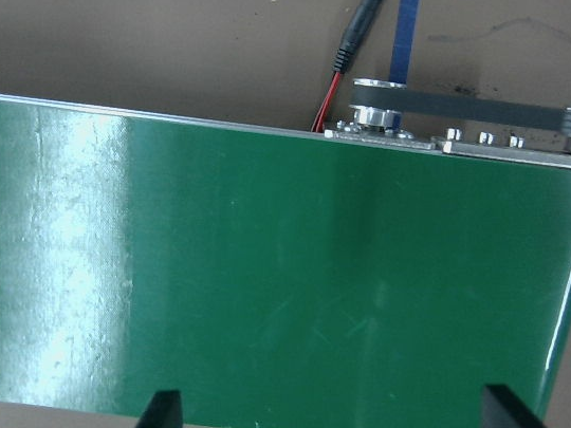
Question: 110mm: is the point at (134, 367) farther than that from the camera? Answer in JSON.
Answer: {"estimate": true}

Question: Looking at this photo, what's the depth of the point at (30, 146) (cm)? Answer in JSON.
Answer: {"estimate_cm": 22}

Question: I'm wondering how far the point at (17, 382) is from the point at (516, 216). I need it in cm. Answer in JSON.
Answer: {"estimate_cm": 25}

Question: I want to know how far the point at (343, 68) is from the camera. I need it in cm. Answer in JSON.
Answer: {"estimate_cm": 27}

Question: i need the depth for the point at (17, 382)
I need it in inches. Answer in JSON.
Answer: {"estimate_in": 10}

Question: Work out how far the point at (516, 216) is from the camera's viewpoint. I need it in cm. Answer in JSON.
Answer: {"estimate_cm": 22}

